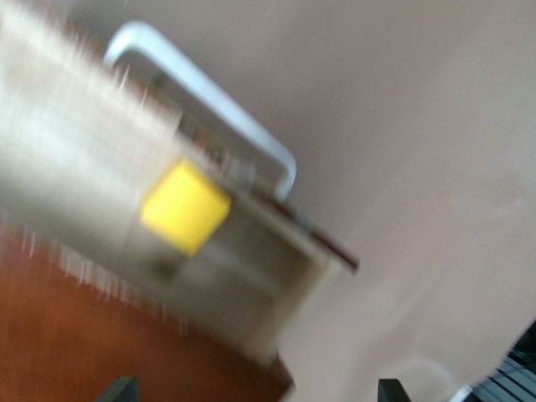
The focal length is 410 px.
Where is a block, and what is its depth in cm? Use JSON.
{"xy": [185, 206], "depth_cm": 30.4}
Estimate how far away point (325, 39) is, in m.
0.469
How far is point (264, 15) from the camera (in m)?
0.439
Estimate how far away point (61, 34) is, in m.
0.253
